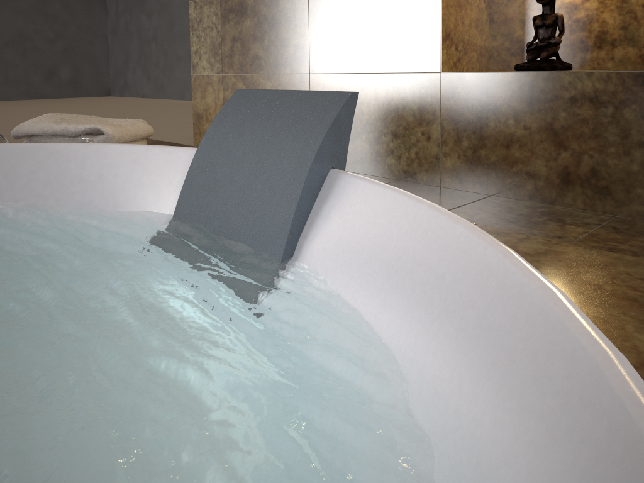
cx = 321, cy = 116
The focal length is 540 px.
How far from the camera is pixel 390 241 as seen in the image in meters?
0.65

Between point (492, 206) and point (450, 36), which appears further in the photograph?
point (450, 36)

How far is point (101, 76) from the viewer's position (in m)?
8.77

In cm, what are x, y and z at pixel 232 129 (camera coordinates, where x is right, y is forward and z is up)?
(-17, 104, -2)

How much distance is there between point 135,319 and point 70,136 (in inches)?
40.4

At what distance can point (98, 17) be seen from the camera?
28.5 ft

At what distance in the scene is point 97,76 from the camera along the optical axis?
343 inches

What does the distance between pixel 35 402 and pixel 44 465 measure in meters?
0.10

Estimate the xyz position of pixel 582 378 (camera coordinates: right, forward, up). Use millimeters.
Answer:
(143, 299, -144)

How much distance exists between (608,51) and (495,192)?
0.53 meters

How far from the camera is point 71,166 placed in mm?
1205

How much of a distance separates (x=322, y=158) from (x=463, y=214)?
656 mm

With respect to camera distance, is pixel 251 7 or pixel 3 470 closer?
pixel 3 470

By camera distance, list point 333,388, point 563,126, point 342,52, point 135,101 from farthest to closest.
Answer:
point 135,101
point 342,52
point 563,126
point 333,388

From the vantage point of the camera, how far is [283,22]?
2171mm

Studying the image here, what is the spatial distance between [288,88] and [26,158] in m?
1.11

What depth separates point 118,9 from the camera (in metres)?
8.48

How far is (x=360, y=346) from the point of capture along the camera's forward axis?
21.5 inches

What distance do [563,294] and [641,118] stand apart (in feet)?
3.56

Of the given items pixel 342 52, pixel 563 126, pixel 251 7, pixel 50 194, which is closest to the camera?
pixel 50 194

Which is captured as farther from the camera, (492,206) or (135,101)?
(135,101)

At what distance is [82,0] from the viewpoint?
8496mm

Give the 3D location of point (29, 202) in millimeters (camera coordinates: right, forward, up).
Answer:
(-633, 1178, -187)
